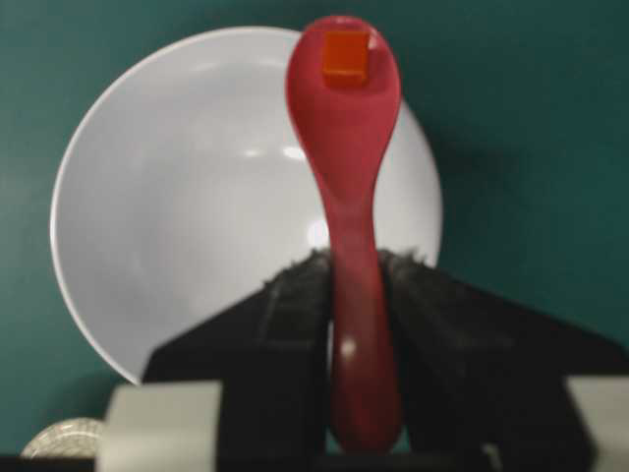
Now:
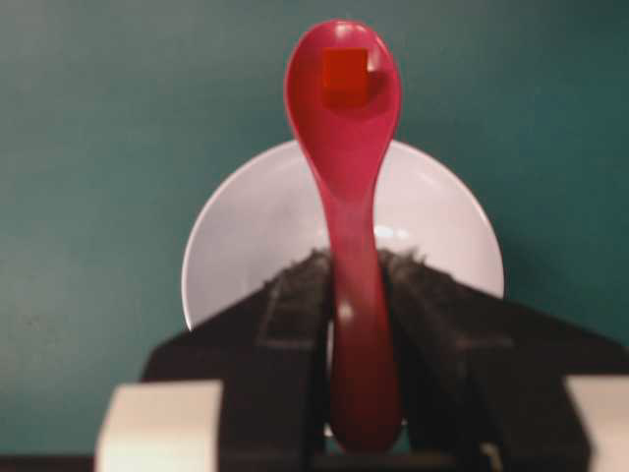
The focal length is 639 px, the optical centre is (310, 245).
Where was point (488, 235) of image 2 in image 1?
[429, 171]
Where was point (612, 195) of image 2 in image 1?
[593, 95]
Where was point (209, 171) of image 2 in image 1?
[106, 54]
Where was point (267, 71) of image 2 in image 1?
out of view
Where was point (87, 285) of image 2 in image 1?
out of view
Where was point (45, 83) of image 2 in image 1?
out of view
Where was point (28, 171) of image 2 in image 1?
out of view
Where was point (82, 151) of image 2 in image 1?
out of view
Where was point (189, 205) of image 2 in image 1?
[82, 99]
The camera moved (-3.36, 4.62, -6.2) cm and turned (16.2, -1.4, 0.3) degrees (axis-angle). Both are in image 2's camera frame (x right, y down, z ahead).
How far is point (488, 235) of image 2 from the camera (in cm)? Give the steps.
Match in image 1: (429, 171)
Lens distortion: small
Corrected for the turn = (429, 171) rotated by (-16.2, 1.4, -0.3) degrees = (446, 352)
Parallax in y = 352 - 235 = 117 px
Pixels from centre = 352 - 245 = 107 px
Depth = (focal length * move down - pixels from centre * move ahead) / parallax = (639 * 4.62 - 107 * (-6.2)) / 117 = (2952.18 - (-663.4)) / 117 = 3615.58 / 117 = 30.9 cm
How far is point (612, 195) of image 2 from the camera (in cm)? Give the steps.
Match in image 1: (593, 95)
Lens distortion: small
Corrected for the turn = (593, 95) rotated by (-16.2, 1.4, -0.3) degrees = (604, 276)
Parallax in y = 276 - 195 = 81 px
Pixels from centre = 276 - 245 = 31 px
Depth = (focal length * move down - pixels from centre * move ahead) / parallax = (639 * 4.62 - 31 * (-6.2)) / 81 = (2952.18 - (-192.2)) / 81 = 3144.38 / 81 = 38.8 cm
